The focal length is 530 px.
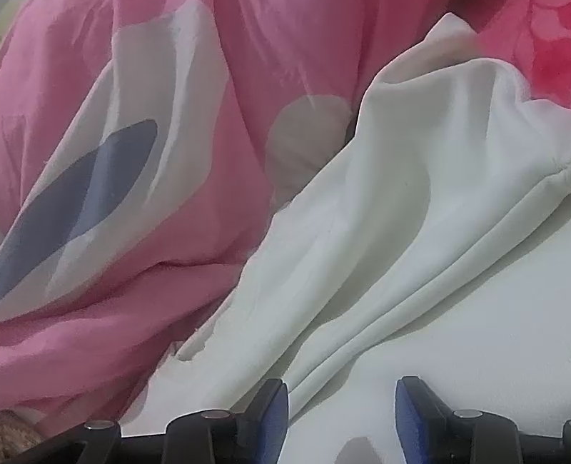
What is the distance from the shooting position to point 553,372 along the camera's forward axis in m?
0.12

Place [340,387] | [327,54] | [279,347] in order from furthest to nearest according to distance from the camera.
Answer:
1. [327,54]
2. [279,347]
3. [340,387]

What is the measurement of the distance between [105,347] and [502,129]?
0.38 metres

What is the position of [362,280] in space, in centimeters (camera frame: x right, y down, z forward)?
(3.4, 2.2, 23.8)

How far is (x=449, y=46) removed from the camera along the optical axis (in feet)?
0.82

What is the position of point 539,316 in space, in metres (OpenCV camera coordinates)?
(0.069, 0.023, 0.133)

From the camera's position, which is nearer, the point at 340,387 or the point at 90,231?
the point at 340,387

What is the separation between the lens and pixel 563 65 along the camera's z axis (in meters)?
0.23

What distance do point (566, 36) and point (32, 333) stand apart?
48.5 centimetres

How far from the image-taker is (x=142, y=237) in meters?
0.42

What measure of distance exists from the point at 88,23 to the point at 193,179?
0.17 m

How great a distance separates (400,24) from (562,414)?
32.6 centimetres

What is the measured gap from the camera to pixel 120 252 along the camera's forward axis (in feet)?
1.39

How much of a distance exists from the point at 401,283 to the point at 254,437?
0.12 metres

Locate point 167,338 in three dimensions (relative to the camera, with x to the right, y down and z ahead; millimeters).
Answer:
(-109, 95, 476)

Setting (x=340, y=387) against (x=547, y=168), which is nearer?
(x=547, y=168)

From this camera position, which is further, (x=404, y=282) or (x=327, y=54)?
(x=327, y=54)

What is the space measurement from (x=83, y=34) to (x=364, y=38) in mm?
237

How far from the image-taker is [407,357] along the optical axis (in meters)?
0.18

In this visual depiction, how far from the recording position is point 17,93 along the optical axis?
43.7cm

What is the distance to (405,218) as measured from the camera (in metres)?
0.24

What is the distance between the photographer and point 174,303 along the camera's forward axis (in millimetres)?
449

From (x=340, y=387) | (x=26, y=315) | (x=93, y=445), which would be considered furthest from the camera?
(x=26, y=315)
